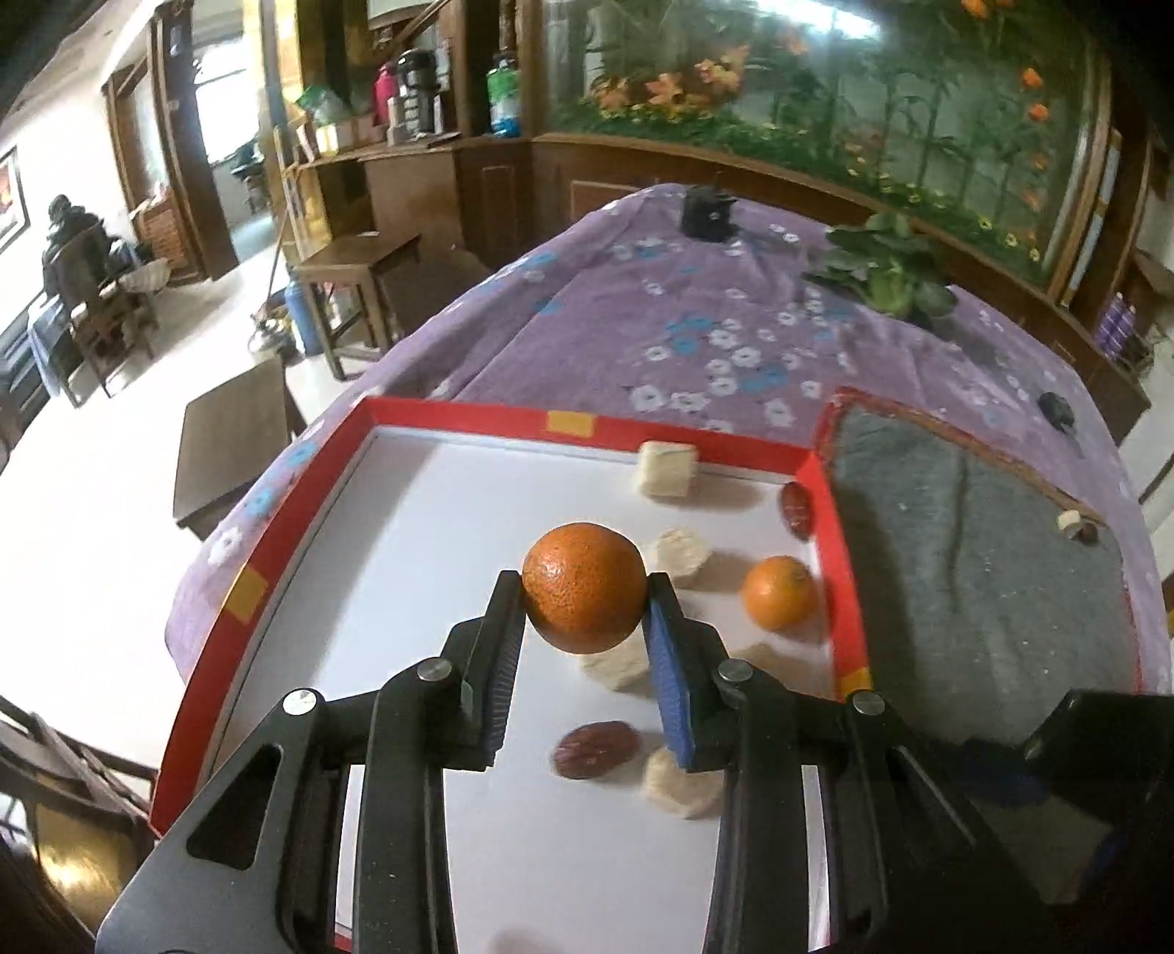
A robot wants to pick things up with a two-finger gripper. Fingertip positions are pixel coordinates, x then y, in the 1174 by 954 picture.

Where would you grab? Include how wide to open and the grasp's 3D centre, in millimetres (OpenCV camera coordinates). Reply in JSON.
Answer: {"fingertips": [[589, 701], [600, 806]], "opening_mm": 41, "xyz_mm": [5, 97, 139]}

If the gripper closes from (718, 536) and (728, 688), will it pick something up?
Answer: No

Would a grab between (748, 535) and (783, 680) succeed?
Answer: Yes

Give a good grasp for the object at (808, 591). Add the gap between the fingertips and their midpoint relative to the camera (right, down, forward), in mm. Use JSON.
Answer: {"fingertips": [[754, 667], [789, 550]], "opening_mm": 63, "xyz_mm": [83, 54, 177]}

